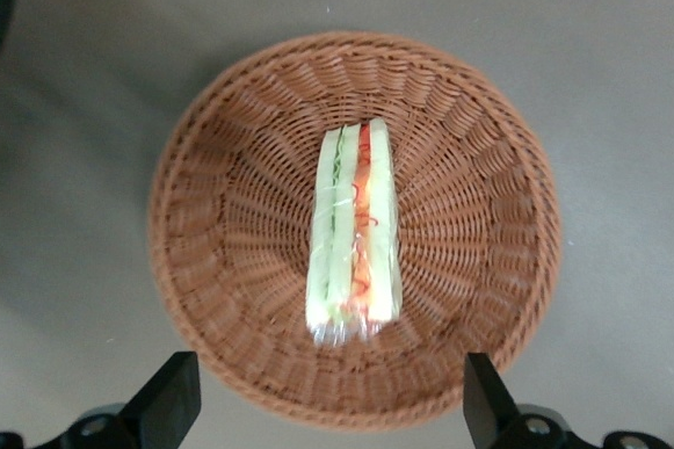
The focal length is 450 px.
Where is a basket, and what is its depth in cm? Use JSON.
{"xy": [232, 196], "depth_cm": 35.8}
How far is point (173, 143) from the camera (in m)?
0.309
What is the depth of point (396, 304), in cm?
26.4
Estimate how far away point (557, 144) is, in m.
0.351
